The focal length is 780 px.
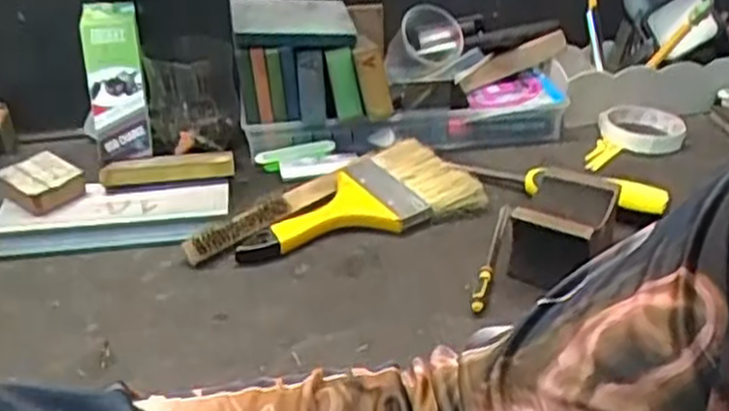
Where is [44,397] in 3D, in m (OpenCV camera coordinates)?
(-0.147, 0.088, 0.357)

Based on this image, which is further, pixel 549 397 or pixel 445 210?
pixel 445 210

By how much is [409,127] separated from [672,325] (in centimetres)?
54.4

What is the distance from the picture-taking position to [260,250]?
2.154ft

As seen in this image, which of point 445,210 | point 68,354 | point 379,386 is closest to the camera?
point 379,386

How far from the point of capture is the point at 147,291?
62.1 cm

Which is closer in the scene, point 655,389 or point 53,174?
point 655,389

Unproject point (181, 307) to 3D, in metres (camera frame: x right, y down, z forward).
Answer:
(-0.141, 0.079, 0.599)

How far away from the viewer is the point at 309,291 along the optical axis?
2.036 ft

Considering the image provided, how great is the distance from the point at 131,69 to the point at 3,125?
0.147 metres

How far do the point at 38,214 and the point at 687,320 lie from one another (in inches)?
21.57

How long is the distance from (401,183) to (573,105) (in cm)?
24.9

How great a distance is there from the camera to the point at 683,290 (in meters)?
0.299

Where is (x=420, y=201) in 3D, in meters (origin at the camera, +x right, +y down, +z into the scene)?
(0.051, -0.004, 0.709)

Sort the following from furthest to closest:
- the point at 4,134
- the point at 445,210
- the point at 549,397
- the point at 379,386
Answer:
the point at 4,134 > the point at 445,210 > the point at 379,386 > the point at 549,397

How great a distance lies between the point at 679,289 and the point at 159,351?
373 mm

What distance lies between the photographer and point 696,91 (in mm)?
885

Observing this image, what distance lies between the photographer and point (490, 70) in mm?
870

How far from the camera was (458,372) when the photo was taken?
0.375 metres

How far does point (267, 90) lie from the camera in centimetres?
85.2

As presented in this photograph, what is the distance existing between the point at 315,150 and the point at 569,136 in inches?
11.15

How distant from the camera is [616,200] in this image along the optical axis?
641 millimetres

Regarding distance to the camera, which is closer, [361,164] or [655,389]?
[655,389]
